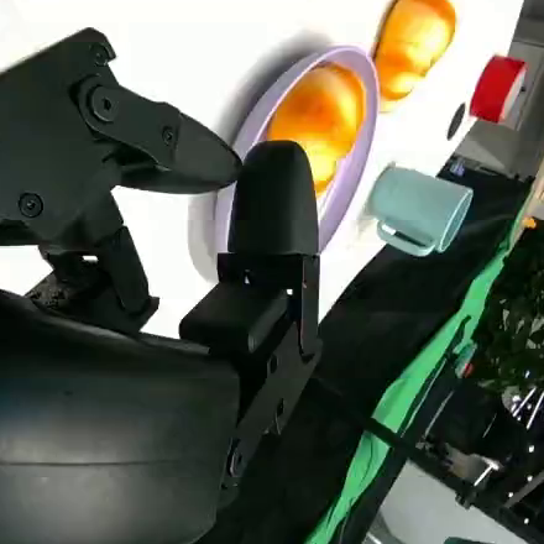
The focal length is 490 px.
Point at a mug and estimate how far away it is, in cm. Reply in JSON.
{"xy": [419, 208], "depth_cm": 53.1}
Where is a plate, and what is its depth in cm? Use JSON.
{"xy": [334, 56], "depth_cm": 31.7}
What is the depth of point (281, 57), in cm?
30.6
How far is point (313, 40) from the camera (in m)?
0.327
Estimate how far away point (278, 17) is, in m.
0.287
